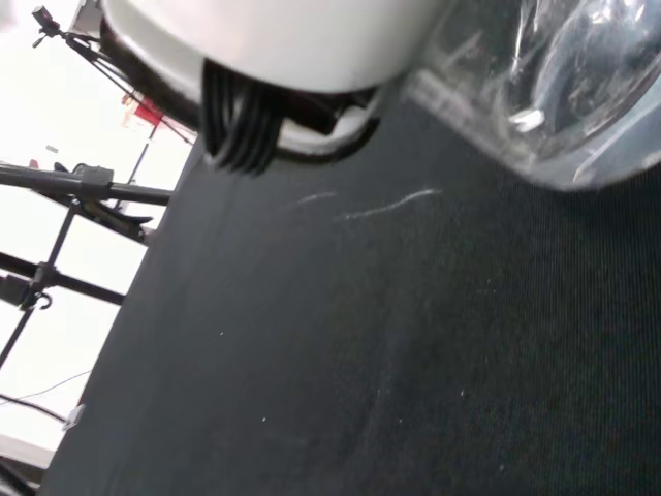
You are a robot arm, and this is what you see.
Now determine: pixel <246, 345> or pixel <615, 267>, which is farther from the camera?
pixel <246, 345>

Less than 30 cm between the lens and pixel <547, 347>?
yes

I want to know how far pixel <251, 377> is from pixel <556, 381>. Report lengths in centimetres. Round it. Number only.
15

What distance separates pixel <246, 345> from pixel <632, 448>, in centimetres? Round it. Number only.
19

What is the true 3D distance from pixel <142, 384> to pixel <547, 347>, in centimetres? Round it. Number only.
33

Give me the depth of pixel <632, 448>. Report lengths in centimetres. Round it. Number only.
10

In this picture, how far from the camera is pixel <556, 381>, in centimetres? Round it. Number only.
12

